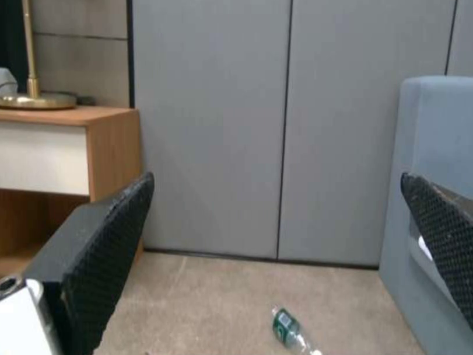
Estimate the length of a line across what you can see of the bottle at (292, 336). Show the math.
True span ≈ 6.1 cm
Edges: (283, 344), (302, 329)
Span in pixels = sqrt((302 - 283)^2 + (344 - 329)^2) = 24 px
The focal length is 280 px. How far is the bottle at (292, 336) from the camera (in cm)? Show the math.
Depth = focal length * true span / span in pixels = 280 * 6.1 / 24 = 71.2 cm
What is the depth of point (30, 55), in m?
0.826
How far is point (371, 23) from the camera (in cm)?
91.3
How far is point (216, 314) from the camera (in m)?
0.825
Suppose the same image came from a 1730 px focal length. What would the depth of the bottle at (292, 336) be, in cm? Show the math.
Depth = focal length * true span / span in pixels = 1730 * 6.1 / 24 = 439.7 cm
